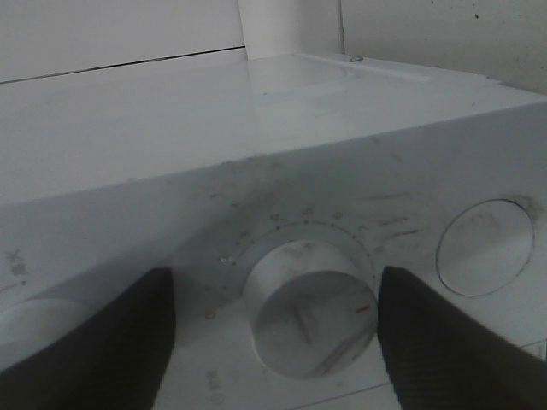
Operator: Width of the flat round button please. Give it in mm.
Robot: 35
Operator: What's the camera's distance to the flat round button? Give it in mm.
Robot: 141
